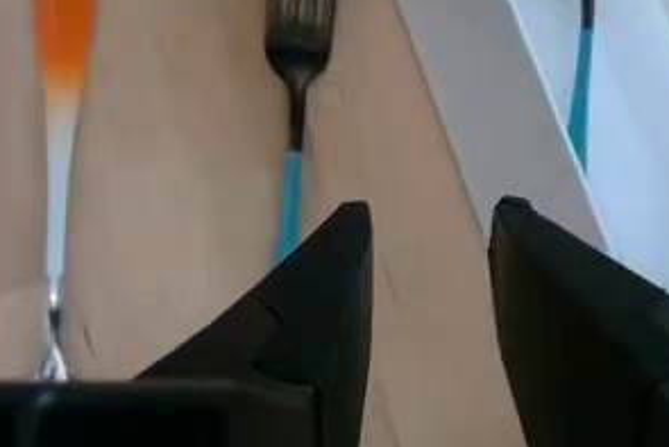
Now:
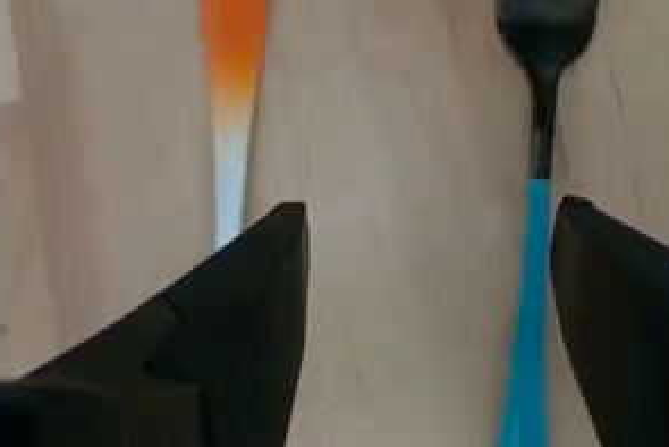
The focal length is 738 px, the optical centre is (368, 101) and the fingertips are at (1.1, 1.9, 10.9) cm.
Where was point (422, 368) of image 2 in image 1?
[210, 289]
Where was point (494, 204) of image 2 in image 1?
[263, 171]
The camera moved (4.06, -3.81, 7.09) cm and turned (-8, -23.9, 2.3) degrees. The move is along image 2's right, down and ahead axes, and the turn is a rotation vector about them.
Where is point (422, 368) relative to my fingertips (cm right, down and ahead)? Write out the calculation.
Same point in image 1: (210, 289)
Lens distortion: small
With the camera's turn undone = (210, 289) rotated by (8, 23.9, -2.3) degrees = (528, 181)
Disparity in y = 181 - 368 = -187 px
Pixels from centre = 181 - 101 = 80 px
Depth = (focal length * move down - pixels from centre * move ahead) / disparity = (738 * (-3.81) - 80 * 7.09) / (-187) = (-2811.78 - 567.2) / (-187) = -3378.98 / (-187) = 18.1 cm
Right of the camera = (x - centre x) * depth / focal length = (422 - 368) * 18.1 / 738 = 1.3 cm
Down from the camera = (y - centre y) * depth / focal length = (368 - 101) * 18.1 / 738 = 6.5 cm
From the fingertips = (right, down, depth) - fingertips = (1.3, 6.5, 18.1) - (1.1, 1.9, 10.9) = (0.2, 4.6, 7.2) cm
Is that point where the fingertips would close? no
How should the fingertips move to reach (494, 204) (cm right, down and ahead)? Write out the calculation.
Same point in image 1: (263, 171)
Lens distortion: small
With the camera's turn undone = (263, 171) rotated by (8, 23.9, -2.3) degrees = (578, 65)
Disparity in y = 65 - 204 = -139 px
Pixels from centre = 65 - 101 = -36 px
Depth = (focal length * move down - pixels from centre * move ahead) / disparity = (738 * (-3.81) - (-36) * 7.09) / (-139) = (-2811.78 - (-255.24)) / (-139) = -2556.54 / (-139) = 18.4 cm
Right of the camera = (x - centre x) * depth / focal length = (494 - 368) * 18.4 / 738 = 3.1 cm
Down from the camera = (y - centre y) * depth / focal length = (204 - 101) * 18.4 / 738 = 2.6 cm
From the fingertips = (right, down, depth) - fingertips = (3.1, 2.6, 18.4) - (1.1, 1.9, 10.9) = (2.0, 0.7, 7.5) cm
Is that point where the fingertips would close? no
